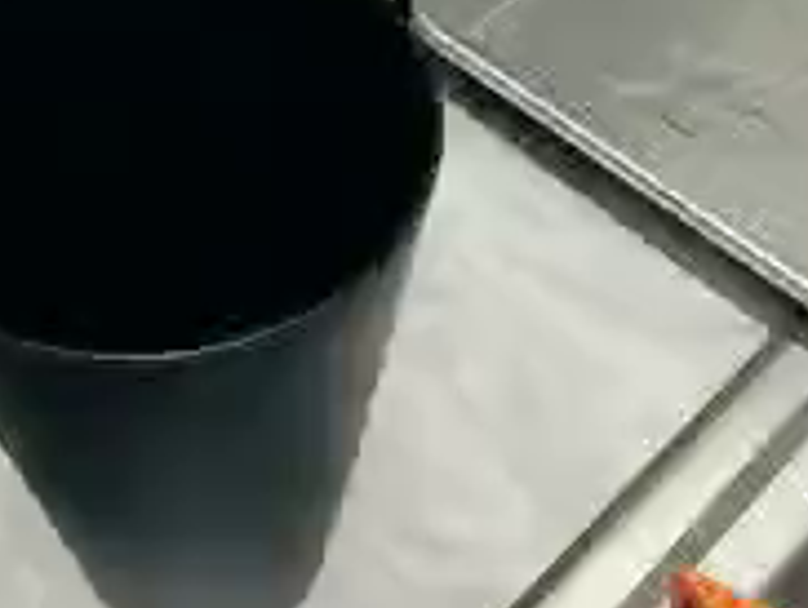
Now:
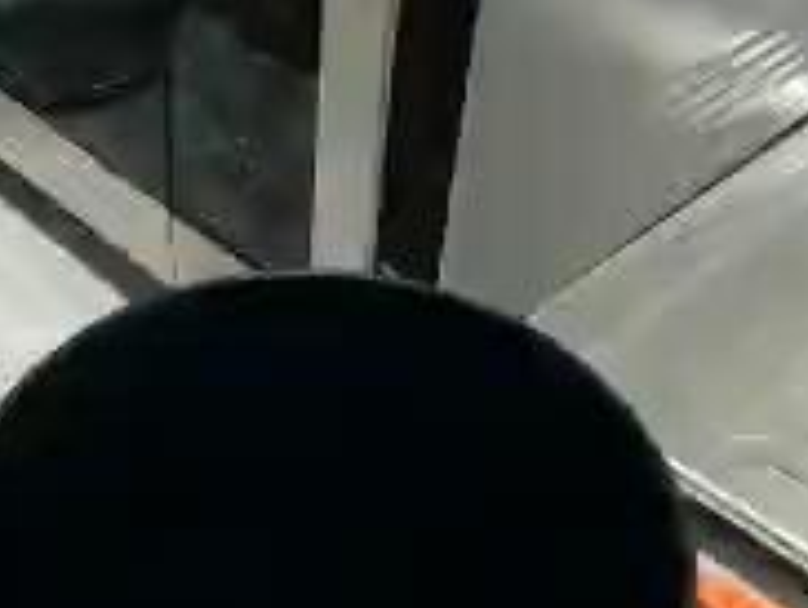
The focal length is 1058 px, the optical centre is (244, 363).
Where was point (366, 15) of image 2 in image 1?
out of view
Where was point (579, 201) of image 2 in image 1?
out of view
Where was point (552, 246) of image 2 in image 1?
out of view
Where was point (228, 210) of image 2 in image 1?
out of view
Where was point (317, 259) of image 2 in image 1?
out of view
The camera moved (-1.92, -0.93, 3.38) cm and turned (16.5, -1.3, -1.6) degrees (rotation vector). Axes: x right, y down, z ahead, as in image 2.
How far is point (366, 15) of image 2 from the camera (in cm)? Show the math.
In image 1: out of view, so can't triangulate
Estimated depth ≈ 23.7 cm
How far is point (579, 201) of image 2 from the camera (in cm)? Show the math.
In image 1: out of view, so can't triangulate
Estimated depth ≈ 34.3 cm
